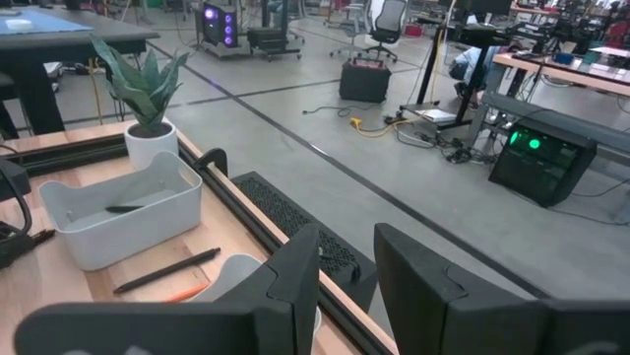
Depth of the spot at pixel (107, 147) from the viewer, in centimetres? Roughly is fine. It's roughly 68 cm from the lens.
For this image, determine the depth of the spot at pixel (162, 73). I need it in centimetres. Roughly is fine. Around 59 cm.
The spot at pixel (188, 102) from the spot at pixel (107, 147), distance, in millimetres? It's about 2730 mm.
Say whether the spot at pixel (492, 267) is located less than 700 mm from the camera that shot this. no
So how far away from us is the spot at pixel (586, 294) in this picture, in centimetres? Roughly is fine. Roughly 162 cm.
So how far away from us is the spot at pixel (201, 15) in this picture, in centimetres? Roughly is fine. Roughly 458 cm from the viewpoint.
